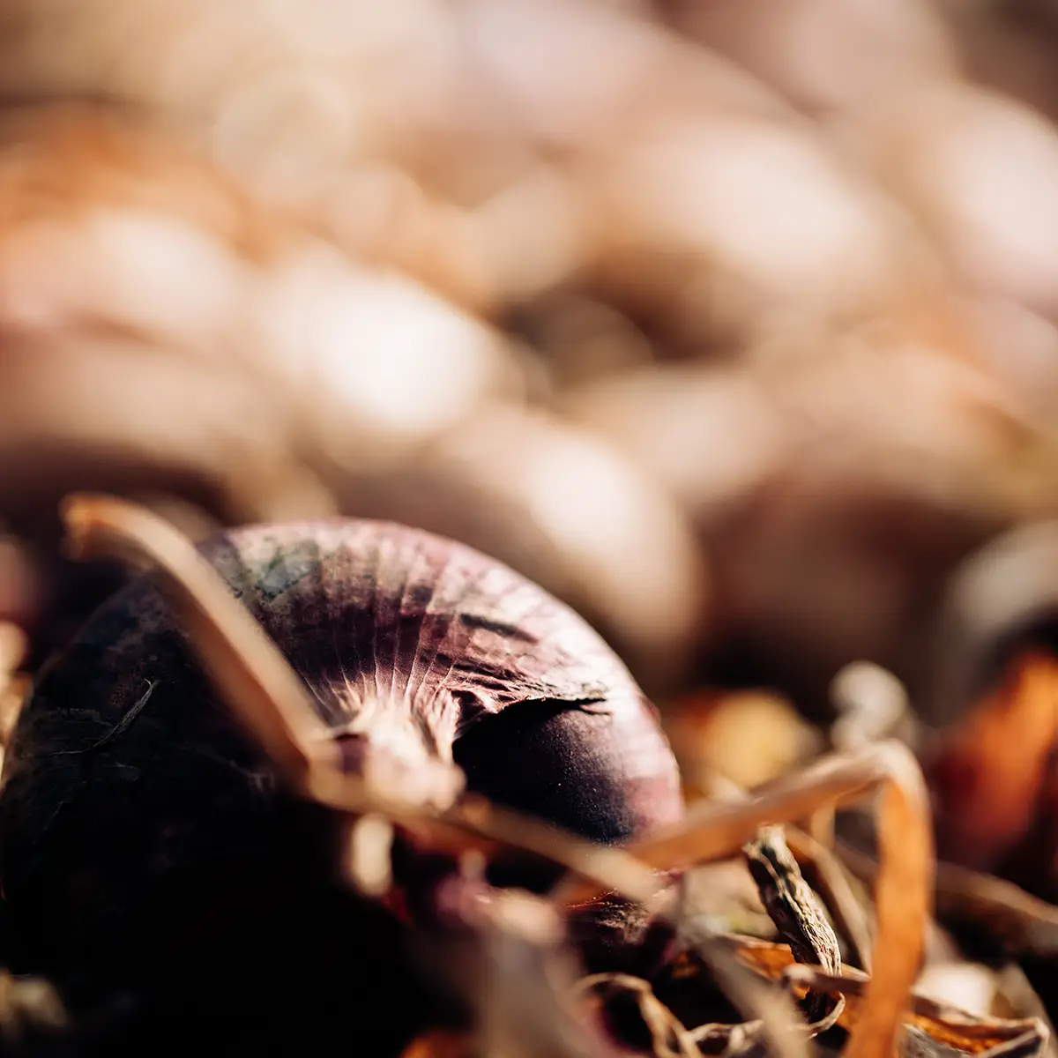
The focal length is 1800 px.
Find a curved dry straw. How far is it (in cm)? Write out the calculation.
Location: (294, 710)
Edge pixels: (62, 511), (645, 900)
Size in the image = sqrt((645 - 62)^2 + (900 - 511)^2) = 701 px
Physical size ≈ 7.2 cm
Distance from the camera = focal length * physical size / size in the image = 1800 * 7.2 / 701 = 18.5 cm
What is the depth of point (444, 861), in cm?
18.7
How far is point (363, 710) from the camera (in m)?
0.197
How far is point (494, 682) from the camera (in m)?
0.204
